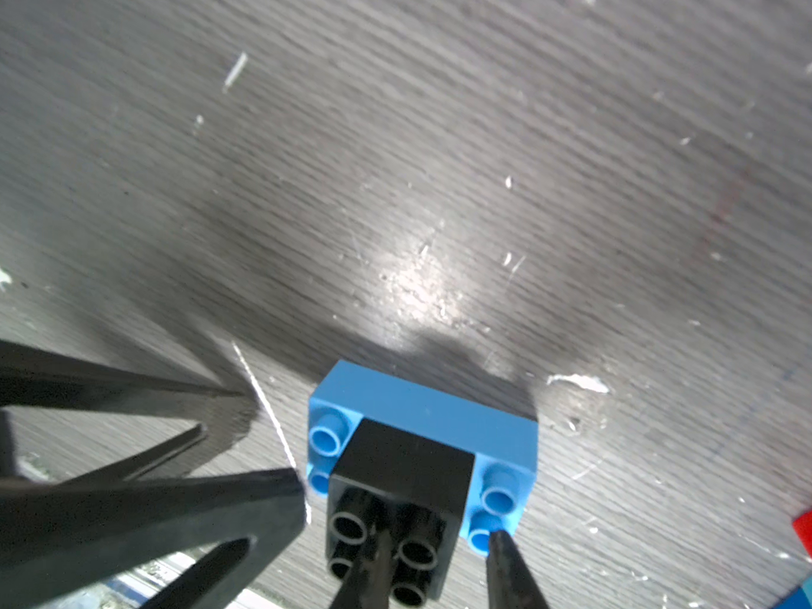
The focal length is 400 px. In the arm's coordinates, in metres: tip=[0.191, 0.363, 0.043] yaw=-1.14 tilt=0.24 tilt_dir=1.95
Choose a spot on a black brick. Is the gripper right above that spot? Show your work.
Black brick: at (404, 474)
Going straight down, the gripper lands at: (450, 548)
Offset right in the image ≈ -0.011 m
Offset up in the image ≈ 0.017 m
Image right, in the arm's axes = (cos(yaw), sin(yaw)) = (cos(-1.14), sin(-1.14)) = (0.418, -0.909)
Image up, in the arm's axes = (-sin(yaw), cos(yaw)) = (0.909, 0.418)
Move = offset right * image right + offset up * image up = -0.011 * (0.418, -0.909) + 0.017 * (0.909, 0.418) = (0.011, 0.017) m
New position = tip + move = (0.191, 0.363) + (0.011, 0.017) = (0.202, 0.380) m
Distance to move = sqrt(0.011^2 + 0.017^2) = 0.02025 m
Lined up (within 0.02 m)? 0.02025 >= 0.02, so no
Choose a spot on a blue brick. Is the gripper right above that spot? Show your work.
Blue brick: at (423, 415)
Going straight down, the gripper lands at: (450, 548)
Offset right in the image ≈ -0.012 m
Offset up in the image ≈ 0.019 m
Image right, in the arm's axes = (cos(yaw), sin(yaw)) = (cos(-1.14), sin(-1.14)) = (0.418, -0.909)
Image up, in the arm's axes = (-sin(yaw), cos(yaw)) = (0.909, 0.418)
Move = offset right * image right + offset up * image up = -0.012 * (0.418, -0.909) + 0.019 * (0.909, 0.418) = (0.012, 0.019) m
New position = tip + move = (0.191, 0.363) + (0.012, 0.019) = (0.203, 0.382) m
Distance to move = sqrt(0.012^2 + 0.019^2) = 0.022 m
Lined up (within 0.02 m)? 0.022 >= 0.02, so no
